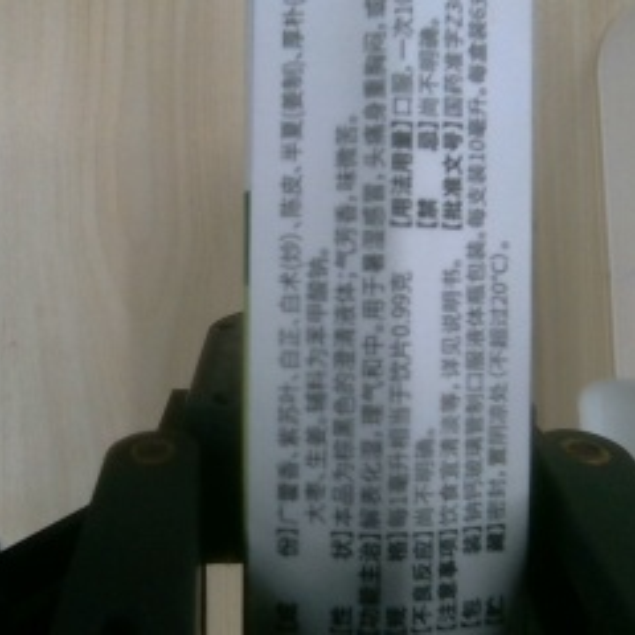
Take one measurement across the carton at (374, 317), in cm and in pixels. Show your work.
True size ≈ 3.3 cm
Opposite edges: (247, 317), (530, 317)
Size in the image = 530 - 247 = 283 px
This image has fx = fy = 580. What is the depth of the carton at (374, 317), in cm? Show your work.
Depth = focal length × true size / size in the image = 580 × 3.3 / 283 = 6.8 cm
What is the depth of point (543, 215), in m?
0.187
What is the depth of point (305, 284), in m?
0.063
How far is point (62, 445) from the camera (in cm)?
18.4
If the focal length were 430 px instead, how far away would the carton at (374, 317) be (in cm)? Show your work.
Depth = focal length × true size / size in the image = 430 × 3.3 / 283 = 5.0 cm
